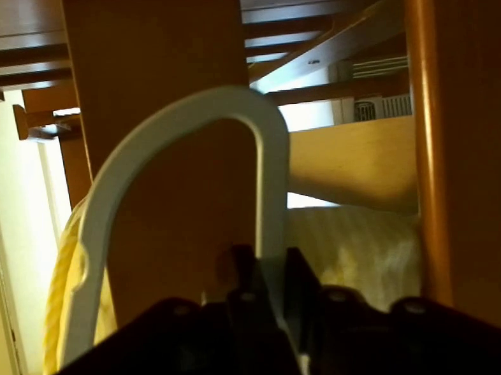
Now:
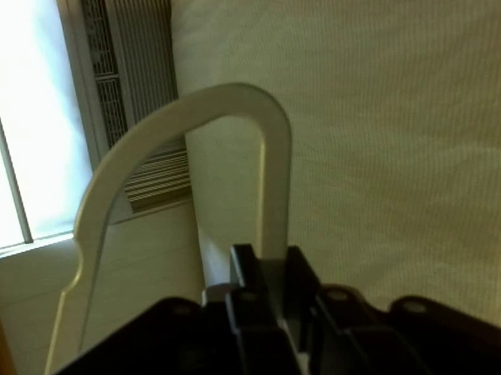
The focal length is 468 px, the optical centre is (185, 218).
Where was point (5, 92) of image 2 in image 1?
hidden
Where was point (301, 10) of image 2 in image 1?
out of view
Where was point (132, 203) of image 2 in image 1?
hidden
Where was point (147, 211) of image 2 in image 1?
hidden
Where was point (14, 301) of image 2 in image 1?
out of view
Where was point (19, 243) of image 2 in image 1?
hidden
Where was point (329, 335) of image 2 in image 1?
on the gripper
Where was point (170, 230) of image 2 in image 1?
hidden
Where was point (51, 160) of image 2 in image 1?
hidden
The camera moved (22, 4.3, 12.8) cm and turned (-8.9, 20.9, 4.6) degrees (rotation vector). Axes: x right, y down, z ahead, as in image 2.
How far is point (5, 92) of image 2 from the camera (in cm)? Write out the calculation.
In image 1: hidden, so can't triangulate
Depth by eye ≈ 116.2 cm
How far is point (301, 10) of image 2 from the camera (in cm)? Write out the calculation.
In image 1: out of view, so can't triangulate
Depth by eye ≈ 80.3 cm
